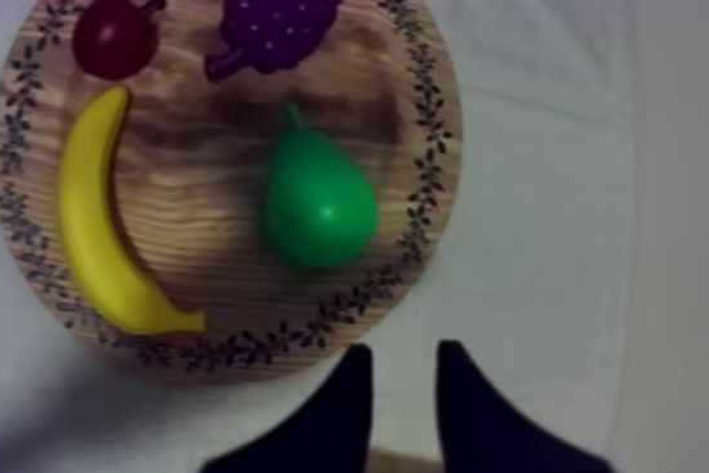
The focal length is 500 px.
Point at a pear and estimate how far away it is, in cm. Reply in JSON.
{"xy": [317, 211], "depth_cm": 24.4}
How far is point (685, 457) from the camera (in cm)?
36.4
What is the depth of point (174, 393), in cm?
26.9
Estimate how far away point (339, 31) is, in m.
0.290
